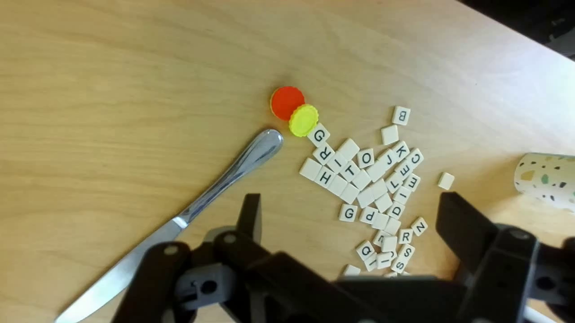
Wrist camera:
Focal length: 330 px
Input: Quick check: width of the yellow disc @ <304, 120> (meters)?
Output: 0.033
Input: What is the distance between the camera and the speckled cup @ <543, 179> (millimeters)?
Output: 411
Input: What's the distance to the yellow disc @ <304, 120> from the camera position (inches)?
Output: 12.3
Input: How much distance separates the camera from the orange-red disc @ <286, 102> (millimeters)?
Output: 301
